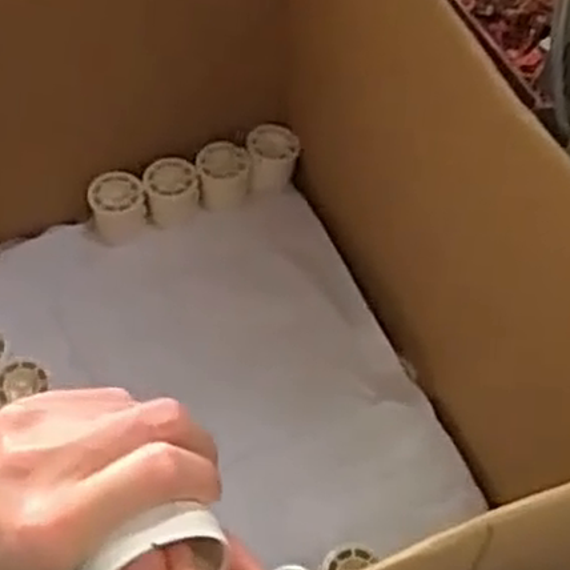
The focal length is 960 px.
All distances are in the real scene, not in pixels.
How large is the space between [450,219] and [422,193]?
0.117ft

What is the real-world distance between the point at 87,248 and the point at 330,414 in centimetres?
30.8

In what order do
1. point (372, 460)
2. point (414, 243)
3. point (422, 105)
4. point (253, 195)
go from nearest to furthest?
point (422, 105)
point (414, 243)
point (372, 460)
point (253, 195)

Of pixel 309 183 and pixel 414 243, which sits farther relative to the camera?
pixel 309 183

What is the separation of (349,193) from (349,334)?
0.484 ft

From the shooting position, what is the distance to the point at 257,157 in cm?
101.4

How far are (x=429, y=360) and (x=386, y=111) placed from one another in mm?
240

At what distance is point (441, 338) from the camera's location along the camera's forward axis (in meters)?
0.833

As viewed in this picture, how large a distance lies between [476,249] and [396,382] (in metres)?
0.219

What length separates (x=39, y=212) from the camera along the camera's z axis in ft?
3.141

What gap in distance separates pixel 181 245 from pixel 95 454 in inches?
26.99

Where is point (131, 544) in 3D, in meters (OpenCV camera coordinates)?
(-0.049, 0.083, 0.300)

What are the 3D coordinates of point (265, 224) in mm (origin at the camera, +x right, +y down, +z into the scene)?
(-20, -62, 994)

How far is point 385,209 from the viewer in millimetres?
818

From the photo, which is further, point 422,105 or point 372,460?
point 372,460

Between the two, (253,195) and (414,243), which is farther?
(253,195)

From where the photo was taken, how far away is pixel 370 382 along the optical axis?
2.963 feet

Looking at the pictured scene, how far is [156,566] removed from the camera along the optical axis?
31.8 centimetres

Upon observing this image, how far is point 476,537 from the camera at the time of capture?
0.454 m

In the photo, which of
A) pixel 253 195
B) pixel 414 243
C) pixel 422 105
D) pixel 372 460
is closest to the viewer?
pixel 422 105

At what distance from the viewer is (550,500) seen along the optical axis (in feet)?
1.500

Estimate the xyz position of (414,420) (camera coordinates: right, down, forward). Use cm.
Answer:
(12.2, 12.7, 89.4)

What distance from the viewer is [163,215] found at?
100.5 cm
